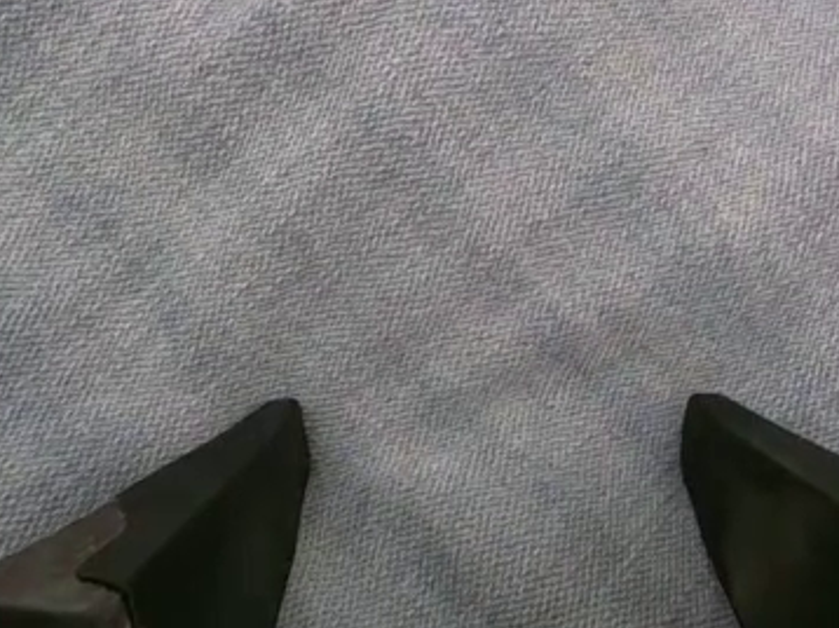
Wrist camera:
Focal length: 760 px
* **range to the denim seen at column 483, row 233 from gripper tips:** 1.2 inches
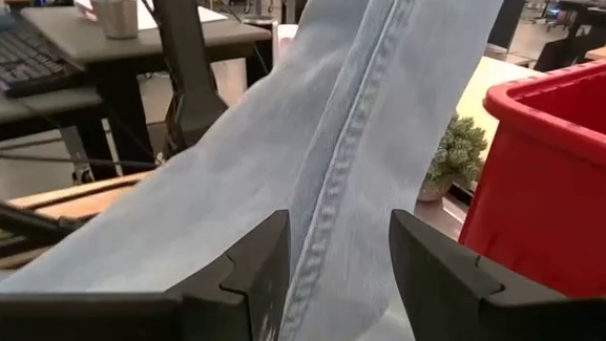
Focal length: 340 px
* **range to the small green plant seen at column 454, row 157 from gripper tips:** 15.1 inches
